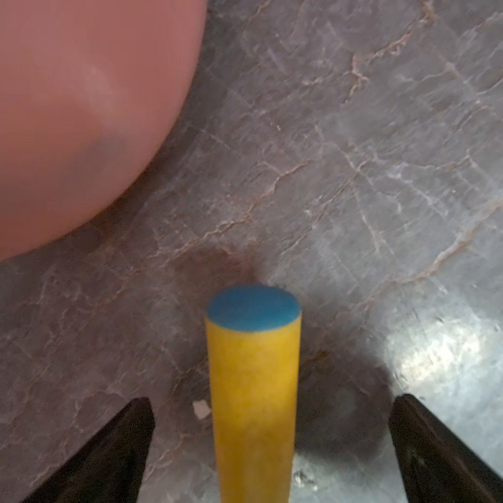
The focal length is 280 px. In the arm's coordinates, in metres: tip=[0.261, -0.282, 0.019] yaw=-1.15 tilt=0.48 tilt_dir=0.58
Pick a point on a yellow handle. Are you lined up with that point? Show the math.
Yellow handle: pixel (250, 413)
Going straight down, the gripper lands at: (271, 409)
Offset right in the picture: about -0.004 m
Offset up in the picture: about 0.011 m
Picture right, in the arm's axes = (cos(yaw), sin(yaw)) = (cos(-1.15), sin(-1.15)) = (0.408, -0.913)
Picture up, in the arm's axes = (-sin(yaw), cos(yaw)) = (0.913, 0.408)
Move = offset right * picture right + offset up * picture up = -0.004 * (0.408, -0.913) + 0.011 * (0.913, 0.408) = (0.008, 0.008) m
Goal = tip + move = (0.261, -0.282) + (0.008, 0.008) = (0.269, -0.274) m
Length of the move = sqrt(0.008^2 + 0.008^2) = 0.011 m
Lined up (within 0.02 m)? 0.011 < 0.02, so yes
